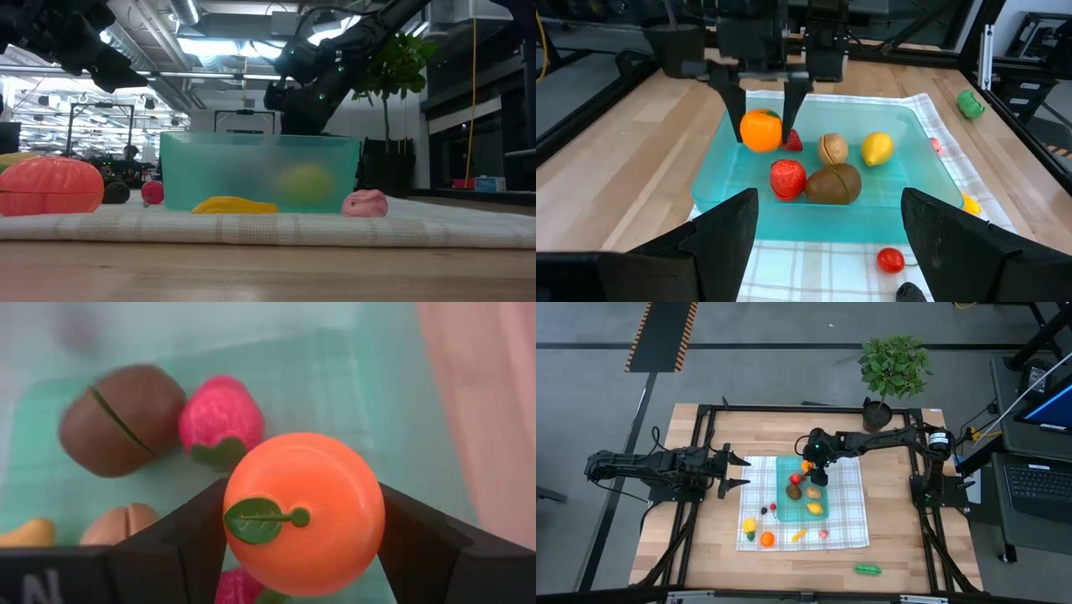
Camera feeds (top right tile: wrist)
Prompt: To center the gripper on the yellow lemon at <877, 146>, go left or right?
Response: right

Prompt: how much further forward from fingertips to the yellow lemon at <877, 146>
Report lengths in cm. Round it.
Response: 24

